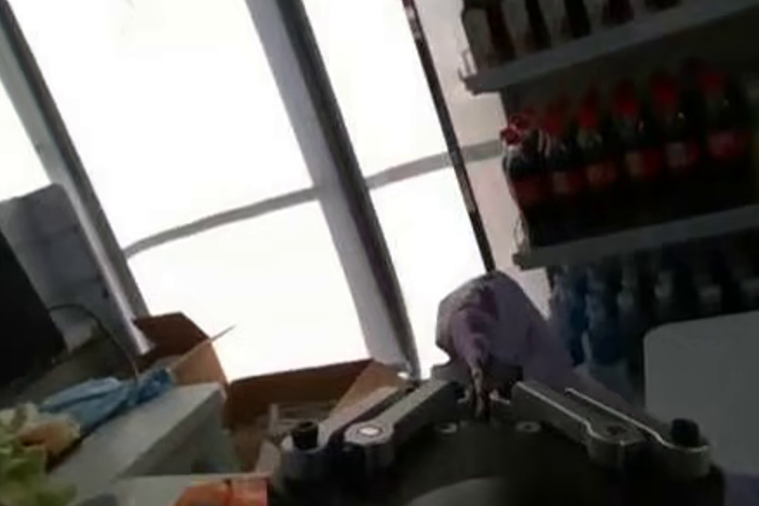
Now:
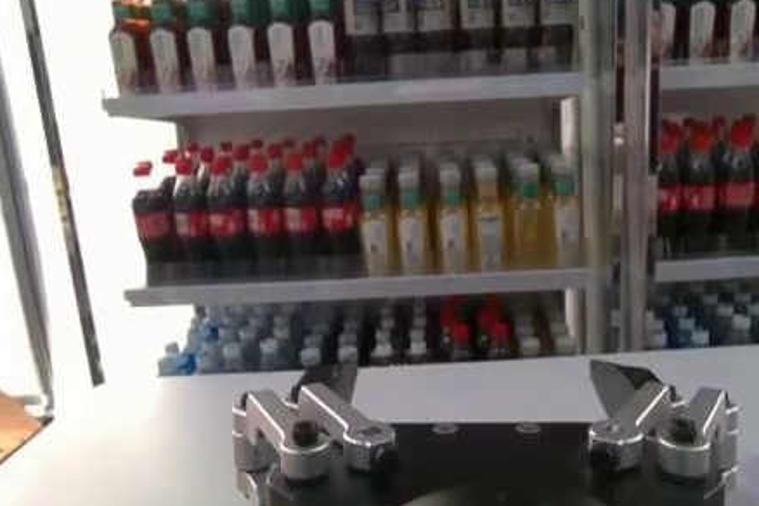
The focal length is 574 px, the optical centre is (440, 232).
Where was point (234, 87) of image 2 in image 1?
[591, 31]
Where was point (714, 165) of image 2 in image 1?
out of view
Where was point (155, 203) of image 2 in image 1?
[529, 167]
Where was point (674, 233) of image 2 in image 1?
out of view
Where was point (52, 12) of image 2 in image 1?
[361, 24]
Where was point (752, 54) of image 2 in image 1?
out of view
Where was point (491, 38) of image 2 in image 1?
out of view
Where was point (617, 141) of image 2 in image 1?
out of view
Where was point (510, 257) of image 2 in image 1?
out of view
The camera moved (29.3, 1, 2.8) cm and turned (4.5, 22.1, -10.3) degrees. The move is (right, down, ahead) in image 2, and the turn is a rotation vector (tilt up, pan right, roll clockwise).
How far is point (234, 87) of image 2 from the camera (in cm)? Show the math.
Same point in image 1: (591, 31)
Lens distortion: small
Without the rotation = (591, 31) rotated by (-4.5, -22.1, 10.3) degrees = (394, 95)
Shift in x = 394 - 234 = 160 px
Pixels from centre = 394 - 440 = -46 px
Depth = (focal length * move right - pixels from centre * move ahead) / shift = (574 * 29.3 - (-46) * 2.8) / 160 = (16818.2 - (-128.8)) / 160 = 16947 / 160 = 105.9 cm
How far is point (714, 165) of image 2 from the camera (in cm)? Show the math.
Same point in image 1: out of view, so can't triangulate
Depth by eye ~ 108.6 cm
